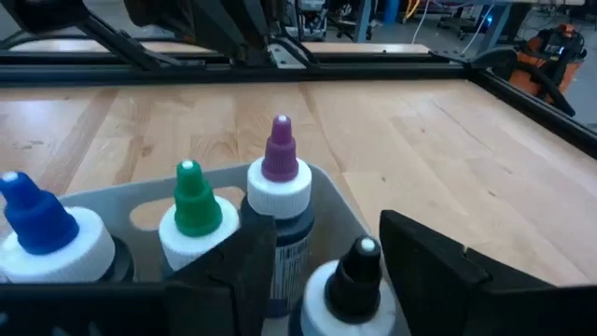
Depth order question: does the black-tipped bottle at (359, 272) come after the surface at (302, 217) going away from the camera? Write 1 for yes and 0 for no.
0

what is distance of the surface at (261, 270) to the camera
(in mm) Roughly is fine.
80

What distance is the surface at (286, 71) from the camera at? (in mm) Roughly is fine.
431

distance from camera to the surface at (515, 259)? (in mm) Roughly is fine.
223

